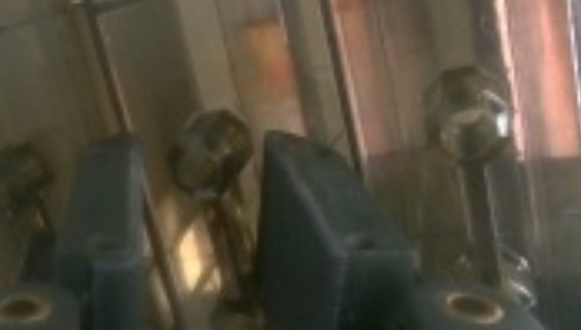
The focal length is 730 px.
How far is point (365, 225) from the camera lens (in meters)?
0.078

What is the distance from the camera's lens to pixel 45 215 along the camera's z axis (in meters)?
0.096

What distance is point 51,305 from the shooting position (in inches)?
2.55

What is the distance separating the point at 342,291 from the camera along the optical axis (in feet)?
0.245

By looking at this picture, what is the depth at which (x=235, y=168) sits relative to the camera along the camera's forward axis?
9.5cm

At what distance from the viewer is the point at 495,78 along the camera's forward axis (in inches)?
3.38

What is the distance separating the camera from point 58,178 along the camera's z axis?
0.096 meters

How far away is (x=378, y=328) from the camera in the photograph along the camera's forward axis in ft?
0.253

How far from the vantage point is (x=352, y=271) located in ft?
0.242
